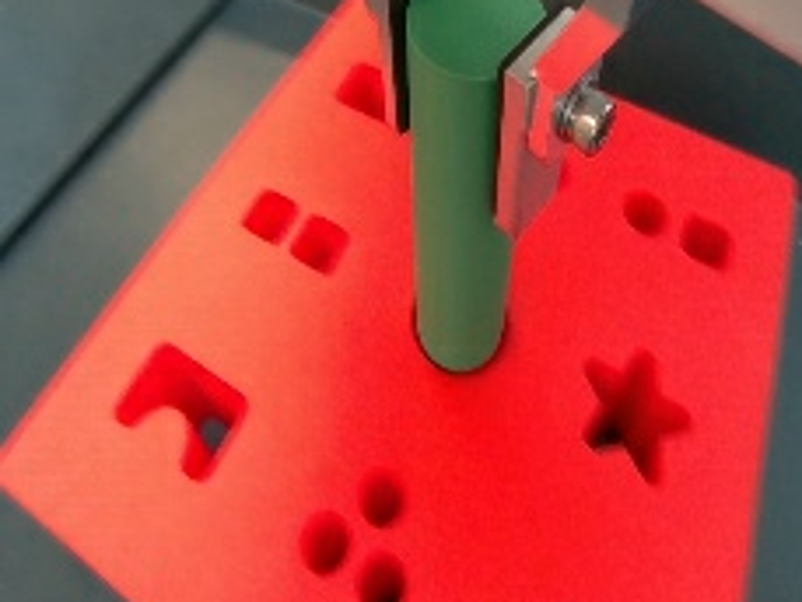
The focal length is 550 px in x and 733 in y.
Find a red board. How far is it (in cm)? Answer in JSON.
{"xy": [372, 526], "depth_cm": 17.0}
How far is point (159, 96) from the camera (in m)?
0.331
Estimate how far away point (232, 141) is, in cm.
31.4
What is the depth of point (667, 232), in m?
0.221
